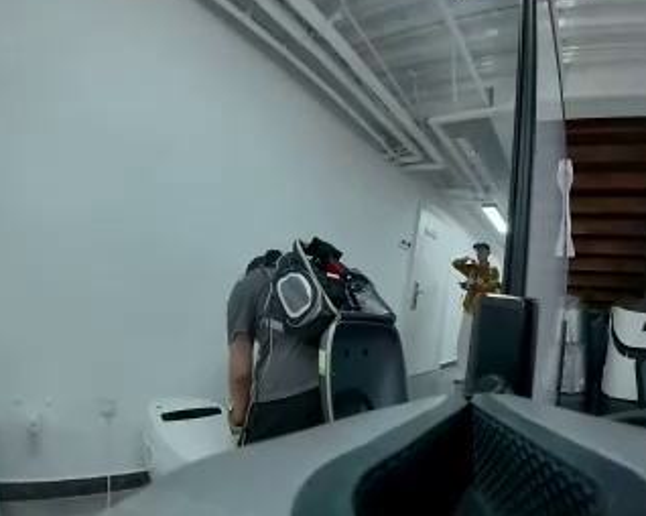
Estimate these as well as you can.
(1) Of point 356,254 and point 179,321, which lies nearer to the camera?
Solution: point 179,321
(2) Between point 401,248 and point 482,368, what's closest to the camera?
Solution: point 482,368
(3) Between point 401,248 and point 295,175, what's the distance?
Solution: 1.43m
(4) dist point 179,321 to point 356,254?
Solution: 1.51m
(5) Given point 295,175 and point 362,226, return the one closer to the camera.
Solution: point 295,175
